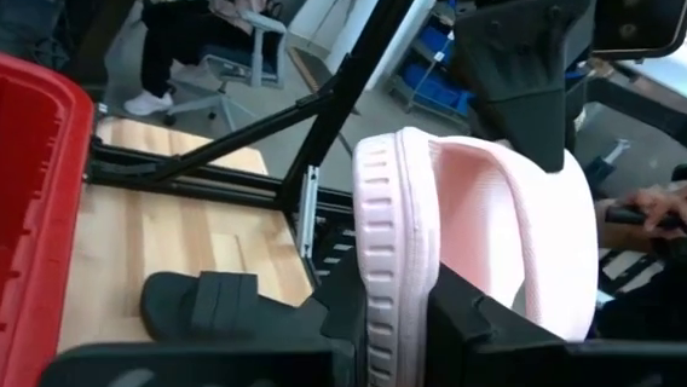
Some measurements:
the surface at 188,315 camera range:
0.43 metres
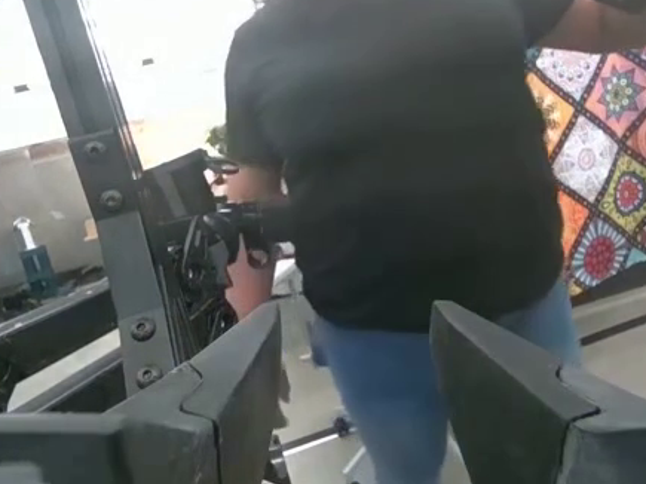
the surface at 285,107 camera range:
0.62 metres
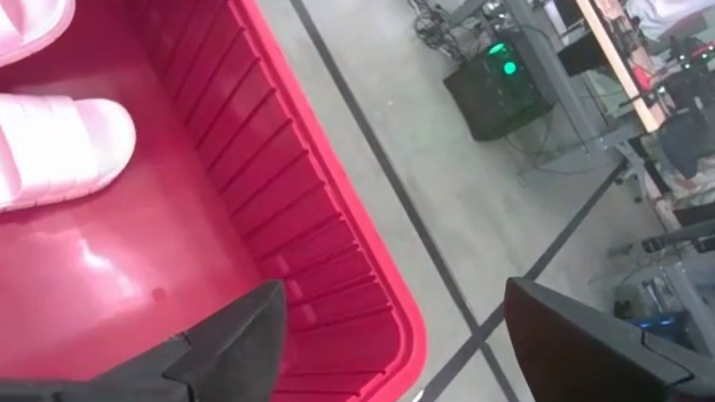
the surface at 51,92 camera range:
0.46 metres
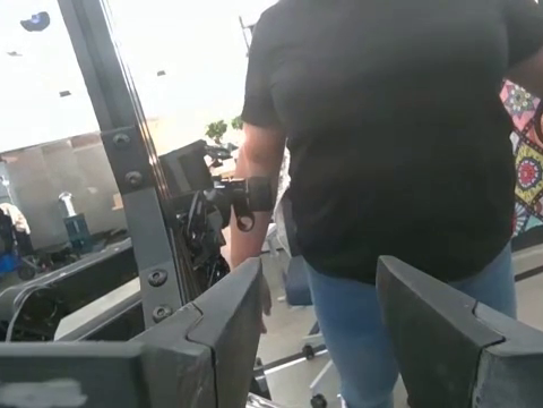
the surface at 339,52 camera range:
0.57 metres
